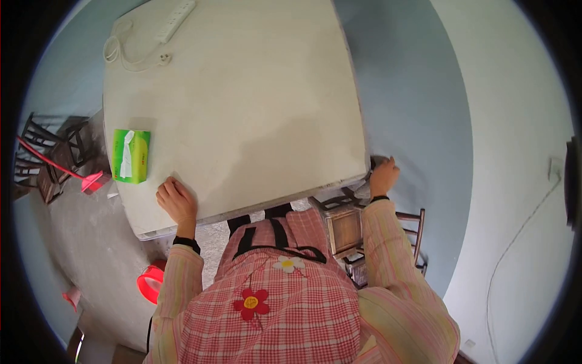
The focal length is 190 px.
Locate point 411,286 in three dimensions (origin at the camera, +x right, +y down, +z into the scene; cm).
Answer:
(16.3, 14.4, 19.2)

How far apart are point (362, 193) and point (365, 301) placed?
0.479 meters

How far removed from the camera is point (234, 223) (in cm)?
110.1

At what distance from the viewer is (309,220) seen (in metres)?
0.572

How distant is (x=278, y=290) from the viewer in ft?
0.692

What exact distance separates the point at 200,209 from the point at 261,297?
13.86 inches

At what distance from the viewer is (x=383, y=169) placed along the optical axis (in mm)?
550

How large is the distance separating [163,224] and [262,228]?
31.1 cm

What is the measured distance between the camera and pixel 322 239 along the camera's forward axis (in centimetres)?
48.3

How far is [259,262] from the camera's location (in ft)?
0.893

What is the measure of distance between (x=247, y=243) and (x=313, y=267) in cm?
22.4

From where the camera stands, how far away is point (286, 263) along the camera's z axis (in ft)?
0.861

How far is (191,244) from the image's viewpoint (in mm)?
385

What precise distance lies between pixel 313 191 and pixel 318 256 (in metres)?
0.243

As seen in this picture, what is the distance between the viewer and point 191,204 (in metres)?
0.429

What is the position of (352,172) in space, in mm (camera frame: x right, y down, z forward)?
(187, -37, 586)

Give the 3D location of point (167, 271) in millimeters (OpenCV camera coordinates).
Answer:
(-264, 181, 285)

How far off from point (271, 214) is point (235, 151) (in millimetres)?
451
